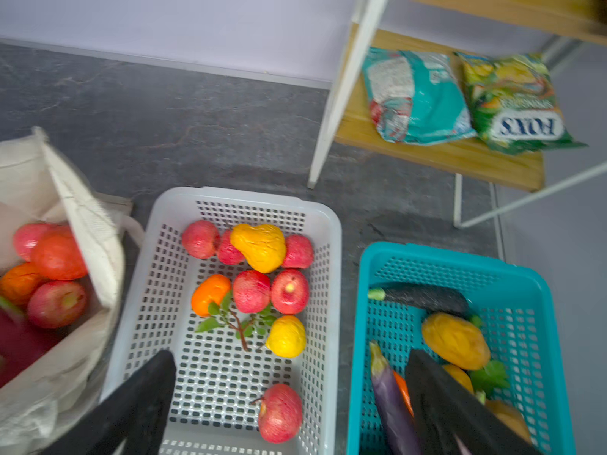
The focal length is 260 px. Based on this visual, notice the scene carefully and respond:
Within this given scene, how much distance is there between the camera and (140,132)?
489 millimetres

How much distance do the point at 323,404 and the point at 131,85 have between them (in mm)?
653

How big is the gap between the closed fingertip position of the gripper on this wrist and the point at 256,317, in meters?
0.34

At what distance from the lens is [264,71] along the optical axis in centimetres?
56.0

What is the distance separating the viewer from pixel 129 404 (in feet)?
0.23

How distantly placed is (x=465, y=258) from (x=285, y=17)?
493mm

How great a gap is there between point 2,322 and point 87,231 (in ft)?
0.64

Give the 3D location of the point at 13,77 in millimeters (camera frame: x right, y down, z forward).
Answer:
(-612, -297, 496)

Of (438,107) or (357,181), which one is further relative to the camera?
(357,181)

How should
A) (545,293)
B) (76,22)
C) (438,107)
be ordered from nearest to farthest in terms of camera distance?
(438,107) < (545,293) < (76,22)

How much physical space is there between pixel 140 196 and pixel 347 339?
43.5 centimetres

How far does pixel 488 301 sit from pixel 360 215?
9.43 inches

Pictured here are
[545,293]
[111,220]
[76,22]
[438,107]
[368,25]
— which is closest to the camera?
[368,25]

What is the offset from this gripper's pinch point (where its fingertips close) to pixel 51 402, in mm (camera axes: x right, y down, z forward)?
(-196, 84, 103)

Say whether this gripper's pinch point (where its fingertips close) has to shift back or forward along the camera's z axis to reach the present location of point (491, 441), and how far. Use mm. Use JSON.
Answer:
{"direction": "back", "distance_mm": 35}

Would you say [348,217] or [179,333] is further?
[348,217]

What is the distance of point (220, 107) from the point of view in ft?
1.71

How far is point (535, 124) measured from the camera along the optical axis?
0.34 m

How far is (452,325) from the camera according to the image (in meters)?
0.39

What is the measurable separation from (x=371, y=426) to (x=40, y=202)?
1.732 feet

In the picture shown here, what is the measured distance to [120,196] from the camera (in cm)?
45.0

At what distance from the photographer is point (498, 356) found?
40.8cm

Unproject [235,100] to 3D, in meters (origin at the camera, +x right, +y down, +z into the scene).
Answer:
(-0.147, -0.255, 0.530)

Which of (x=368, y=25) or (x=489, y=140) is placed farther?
(x=489, y=140)

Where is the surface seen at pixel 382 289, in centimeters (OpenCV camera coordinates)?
(12.8, 9.4, 42.7)

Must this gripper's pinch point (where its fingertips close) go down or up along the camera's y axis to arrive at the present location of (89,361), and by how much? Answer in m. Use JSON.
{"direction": "down", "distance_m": 0.068}

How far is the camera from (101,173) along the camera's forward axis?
1.500 feet
